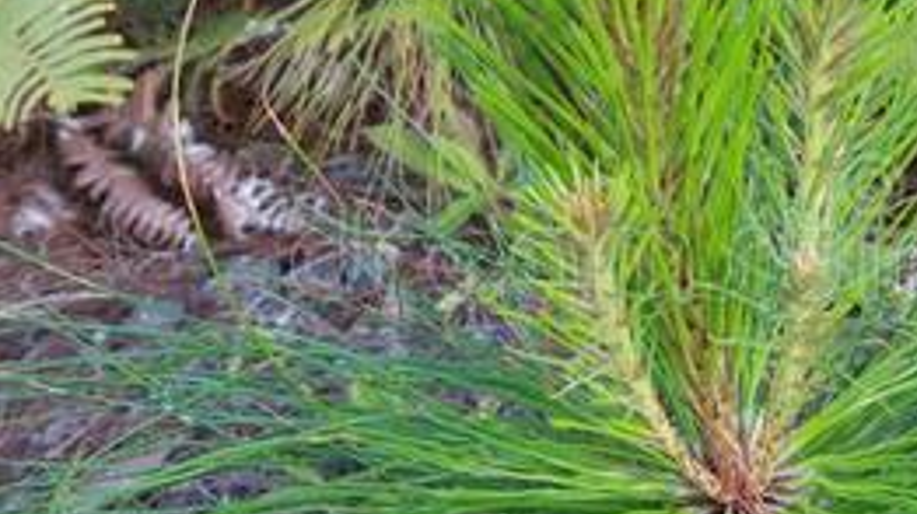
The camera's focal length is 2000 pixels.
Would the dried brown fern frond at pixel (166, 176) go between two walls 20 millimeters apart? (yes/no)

No.

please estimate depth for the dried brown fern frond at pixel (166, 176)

95.9 centimeters.

